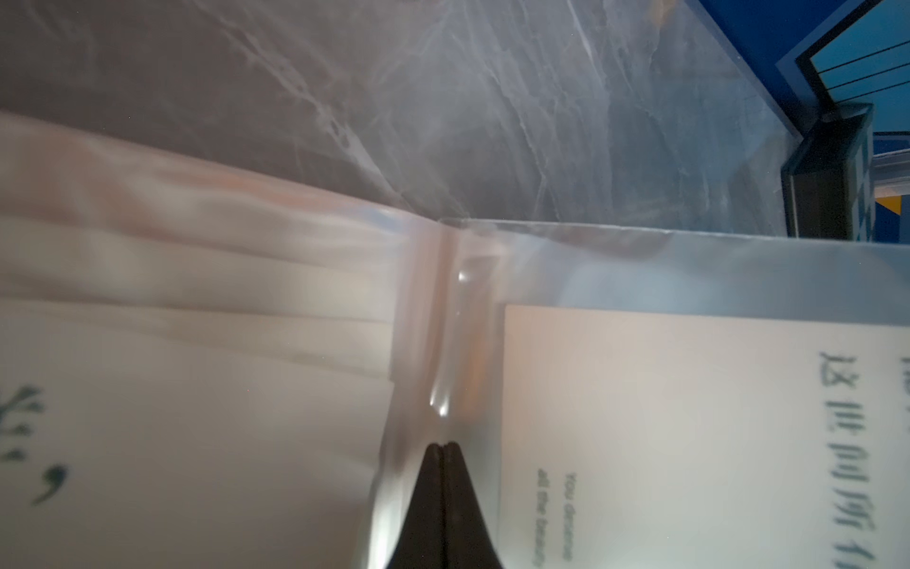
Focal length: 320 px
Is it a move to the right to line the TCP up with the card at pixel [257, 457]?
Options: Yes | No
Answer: No
